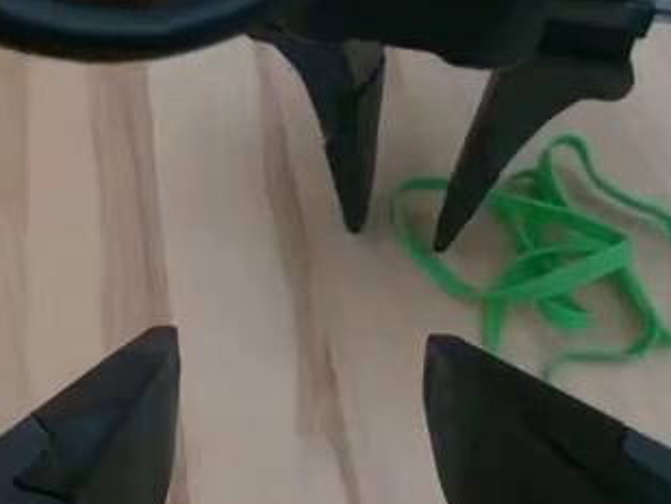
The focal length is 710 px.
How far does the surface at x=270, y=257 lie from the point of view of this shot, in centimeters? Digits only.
23.0

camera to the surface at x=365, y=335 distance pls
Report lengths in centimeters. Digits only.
22.0

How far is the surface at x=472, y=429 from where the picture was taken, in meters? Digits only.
0.092

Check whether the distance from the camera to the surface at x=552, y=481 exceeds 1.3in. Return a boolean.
True

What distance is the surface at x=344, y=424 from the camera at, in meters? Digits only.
0.208

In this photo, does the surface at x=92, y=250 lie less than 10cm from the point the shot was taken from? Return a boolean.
False

